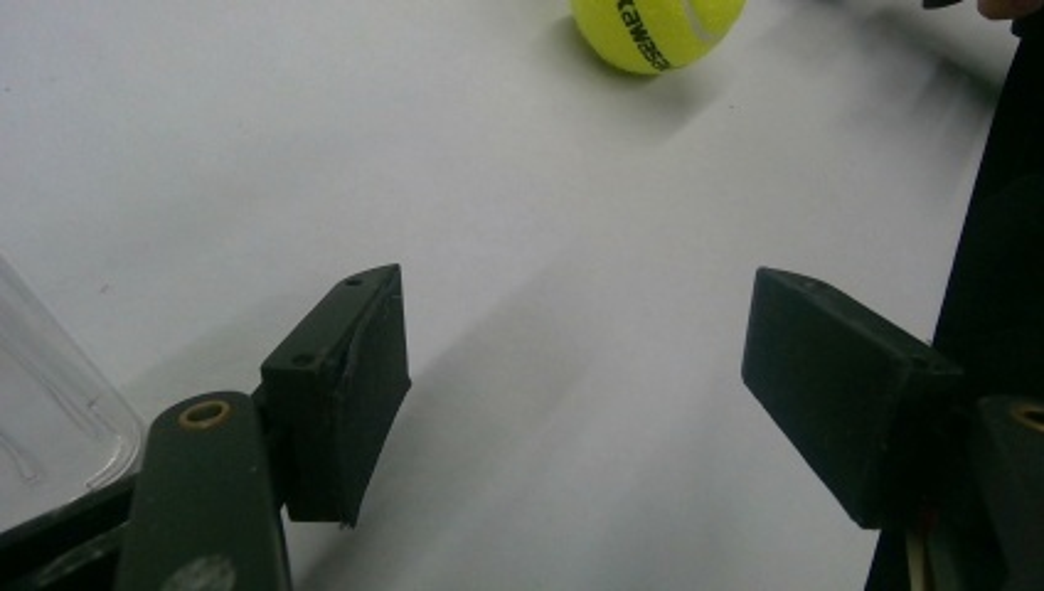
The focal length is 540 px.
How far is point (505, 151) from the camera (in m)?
0.18
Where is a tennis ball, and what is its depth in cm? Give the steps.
Pixel: (651, 35)
Endpoints: (584, 36), (722, 36)
Size in pixels = 722 − 584 = 138 px
Actual size ≈ 5.0 cm
Distance from the camera = focal length × actual size / size in pixels = 540 × 5.0 / 138 = 19.6 cm
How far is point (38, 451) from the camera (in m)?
0.10
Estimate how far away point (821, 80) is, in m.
0.27
